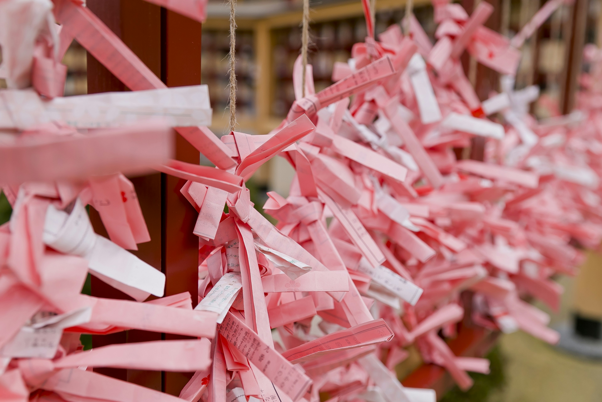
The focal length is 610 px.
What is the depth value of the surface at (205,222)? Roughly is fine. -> 30 cm
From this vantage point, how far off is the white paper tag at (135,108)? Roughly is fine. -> 24 cm
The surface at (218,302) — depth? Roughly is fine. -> 29 cm
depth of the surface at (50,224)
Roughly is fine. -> 24 cm
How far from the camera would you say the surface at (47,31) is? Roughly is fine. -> 24 cm
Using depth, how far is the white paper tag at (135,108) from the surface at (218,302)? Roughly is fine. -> 10 cm
